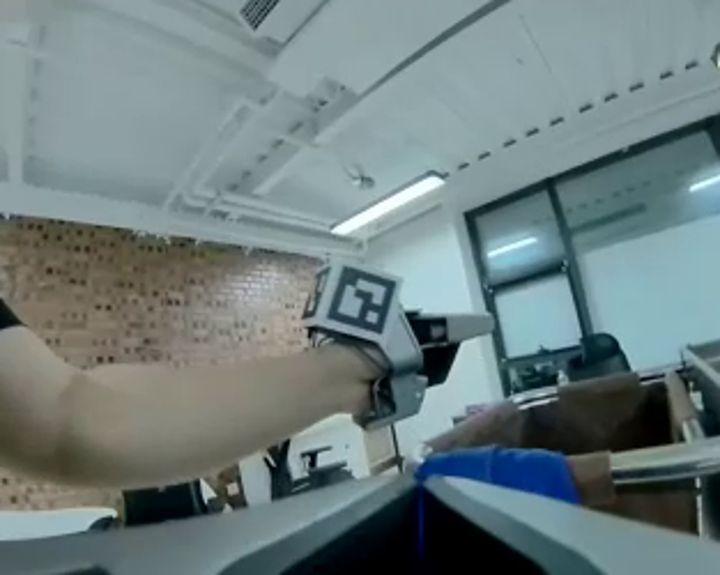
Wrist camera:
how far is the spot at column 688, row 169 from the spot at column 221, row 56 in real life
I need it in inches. 140.1 in
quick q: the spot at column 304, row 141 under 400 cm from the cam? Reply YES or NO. YES
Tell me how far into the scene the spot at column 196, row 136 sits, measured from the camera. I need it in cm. 229.9 cm
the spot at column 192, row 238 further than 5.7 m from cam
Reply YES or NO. NO
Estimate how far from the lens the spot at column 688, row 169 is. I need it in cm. 207.1 cm
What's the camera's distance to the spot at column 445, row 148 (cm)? 278.0 cm
